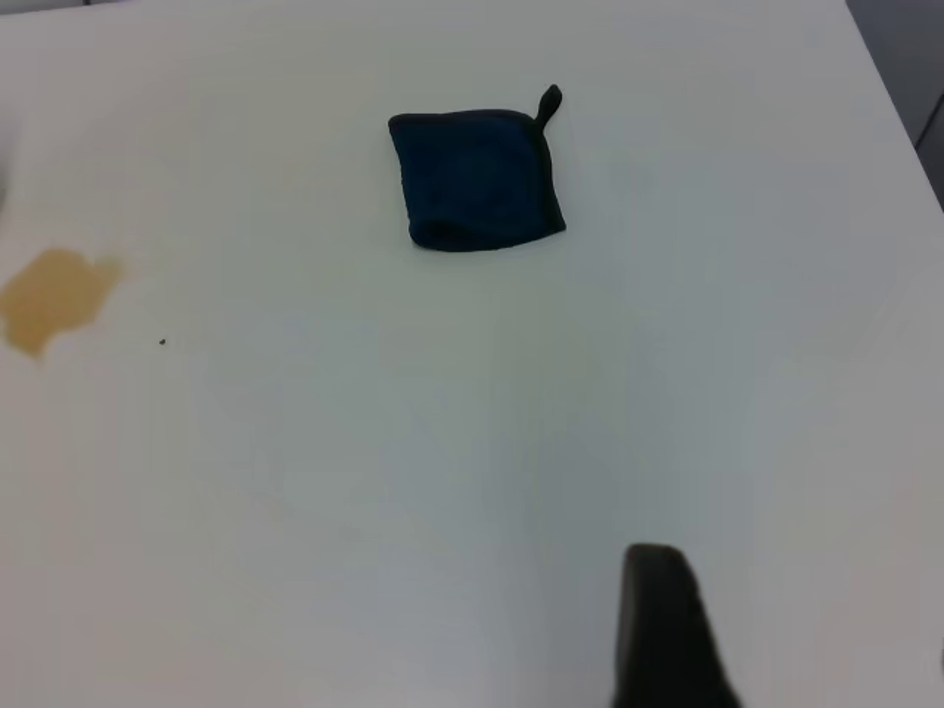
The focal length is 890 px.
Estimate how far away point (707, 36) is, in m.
0.69
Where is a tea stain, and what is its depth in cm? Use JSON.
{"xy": [58, 295], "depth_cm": 59.9}
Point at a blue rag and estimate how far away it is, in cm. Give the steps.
Location: (475, 177)
Edges: (402, 191), (550, 162)
Span in the image = sqrt((550 - 402)^2 + (191 - 162)^2) = 151 px
Physical span: about 10.6 cm
Distance = focal length * physical span / span in the image = 890 * 10.6 / 151 = 62.5 cm
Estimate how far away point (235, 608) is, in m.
0.49
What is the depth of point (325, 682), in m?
0.47
